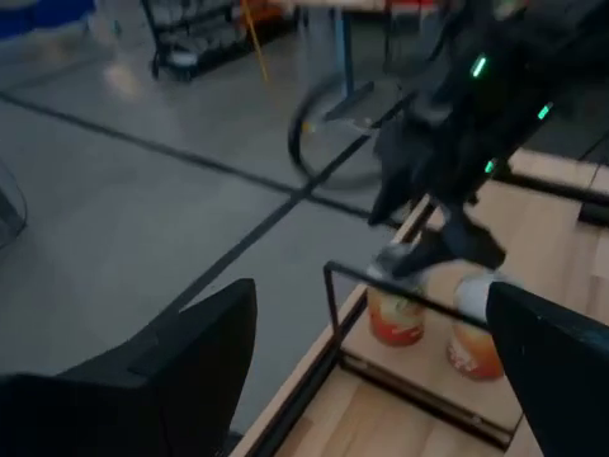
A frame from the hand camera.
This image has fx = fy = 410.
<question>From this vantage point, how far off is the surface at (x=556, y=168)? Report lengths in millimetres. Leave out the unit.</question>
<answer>751</answer>
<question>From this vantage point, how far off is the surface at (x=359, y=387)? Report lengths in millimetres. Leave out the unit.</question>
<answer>476</answer>
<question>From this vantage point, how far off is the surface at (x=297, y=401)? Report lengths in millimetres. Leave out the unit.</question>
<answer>465</answer>
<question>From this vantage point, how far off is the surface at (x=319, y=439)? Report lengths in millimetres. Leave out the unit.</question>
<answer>438</answer>
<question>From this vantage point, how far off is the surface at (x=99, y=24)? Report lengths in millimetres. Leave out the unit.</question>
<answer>4745</answer>
